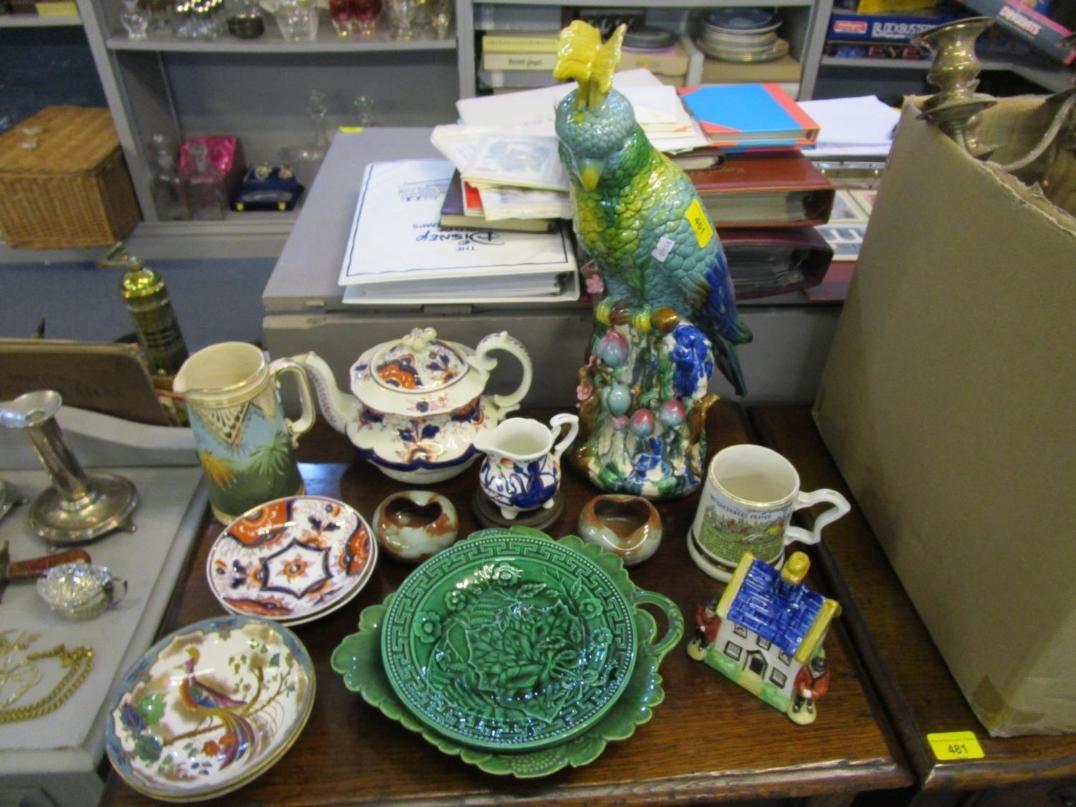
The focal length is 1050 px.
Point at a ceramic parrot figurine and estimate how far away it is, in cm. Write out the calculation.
Position in the image: (640, 204)
Opposite edges: (563, 30), (737, 392)
Apparent span = sqrt((737 - 563)^2 + (392 - 30)^2) = 402 px
True span ≈ 33.9 cm
Depth = focal length * true span / apparent span = 1050 * 33.9 / 402 = 88.5 cm
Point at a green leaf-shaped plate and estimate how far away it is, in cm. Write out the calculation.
Position in the image: (520, 676)
Opposite edges: (336, 669), (678, 640)
Apparent span = sqrt((678 - 336)^2 + (669 - 640)^2) = 343 px
True span ≈ 26.5 cm
Depth = focal length * true span / apparent span = 1050 * 26.5 / 343 = 81.1 cm
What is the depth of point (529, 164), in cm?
106.5
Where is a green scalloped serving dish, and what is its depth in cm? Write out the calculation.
Position in the image: (531, 650)
Opposite edges: (335, 653), (677, 640)
Apparent span = sqrt((677 - 335)^2 + (653 - 640)^2) = 342 px
True span ≈ 26.9 cm
Depth = focal length * true span / apparent span = 1050 * 26.9 / 342 = 82.6 cm
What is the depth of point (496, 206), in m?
1.031
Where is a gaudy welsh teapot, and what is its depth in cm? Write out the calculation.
Position in the image: (419, 402)
Opposite edges: (323, 414), (529, 387)
Apparent span = sqrt((529 - 323)^2 + (414 - 387)^2) = 208 px
True span ≈ 19.1 cm
Depth = focal length * true span / apparent span = 1050 * 19.1 / 208 = 96.4 cm
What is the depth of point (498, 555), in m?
0.895
